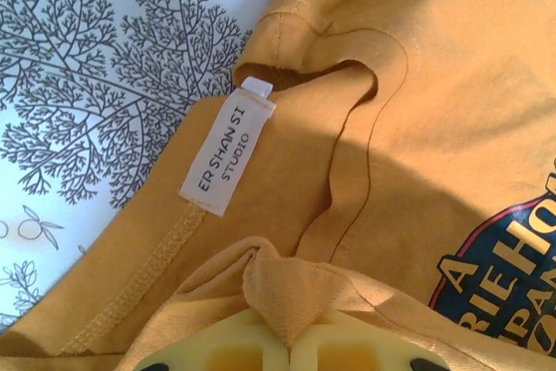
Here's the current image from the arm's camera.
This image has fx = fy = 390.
Q1. Could you tell me the width of the white sewn-in label? Answer in mm. Roughly is fine. Digits only.
A1. 16

Q2. What's the end-to-end length of the white sewn-in label? Answer in mm. Roughly is fine. Digits only.
A2. 41

Q3. Depth reading at the white sewn-in label? Answer in mm. Roughly is fine. Digits only.
A3. 129

